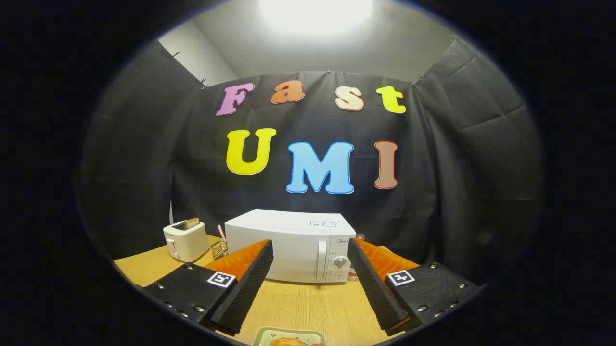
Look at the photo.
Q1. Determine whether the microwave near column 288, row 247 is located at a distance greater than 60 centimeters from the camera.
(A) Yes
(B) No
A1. B

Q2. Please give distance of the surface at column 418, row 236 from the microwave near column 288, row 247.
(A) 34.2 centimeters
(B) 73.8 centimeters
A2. B

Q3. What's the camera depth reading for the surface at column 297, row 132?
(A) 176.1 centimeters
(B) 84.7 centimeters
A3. B

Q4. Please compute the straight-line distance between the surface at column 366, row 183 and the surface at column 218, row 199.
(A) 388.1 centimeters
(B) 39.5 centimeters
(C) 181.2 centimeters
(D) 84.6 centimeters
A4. D

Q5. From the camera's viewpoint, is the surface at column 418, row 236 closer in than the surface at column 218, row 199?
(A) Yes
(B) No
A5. A

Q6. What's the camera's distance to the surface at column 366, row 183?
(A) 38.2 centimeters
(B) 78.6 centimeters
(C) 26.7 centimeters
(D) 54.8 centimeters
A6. B

